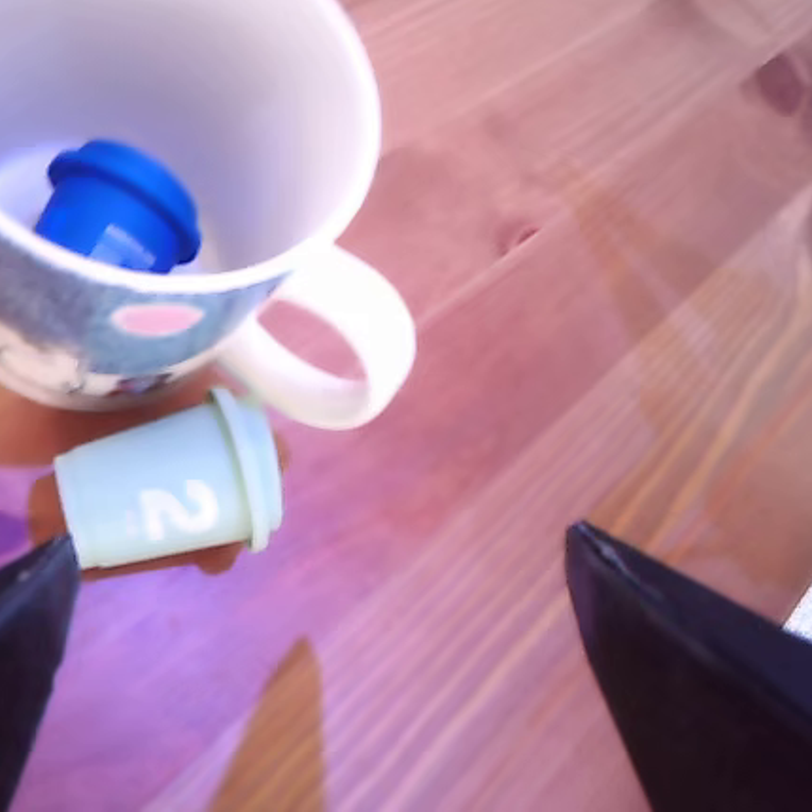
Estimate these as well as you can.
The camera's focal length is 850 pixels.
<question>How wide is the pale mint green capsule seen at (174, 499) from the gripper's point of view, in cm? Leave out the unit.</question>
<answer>2.8</answer>
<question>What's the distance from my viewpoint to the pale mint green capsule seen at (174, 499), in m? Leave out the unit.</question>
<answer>0.172</answer>
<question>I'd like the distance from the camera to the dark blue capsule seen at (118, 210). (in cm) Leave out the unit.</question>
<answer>17.5</answer>
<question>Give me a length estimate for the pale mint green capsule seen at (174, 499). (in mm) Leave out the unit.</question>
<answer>44</answer>
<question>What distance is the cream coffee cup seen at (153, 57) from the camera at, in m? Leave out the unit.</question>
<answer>0.186</answer>
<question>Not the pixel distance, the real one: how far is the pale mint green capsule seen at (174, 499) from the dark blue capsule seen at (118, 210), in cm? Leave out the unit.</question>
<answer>6.0</answer>
